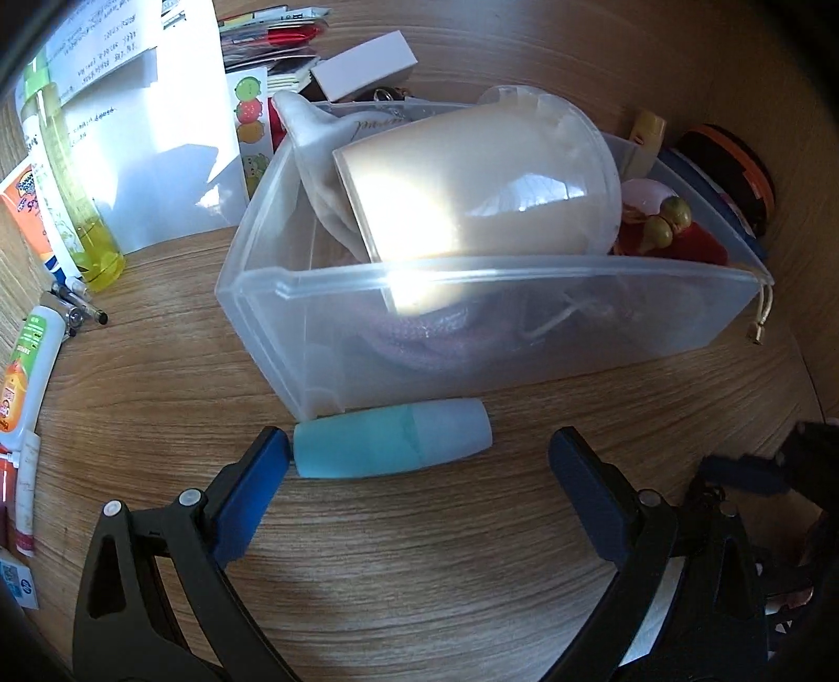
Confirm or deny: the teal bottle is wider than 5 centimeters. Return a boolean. False
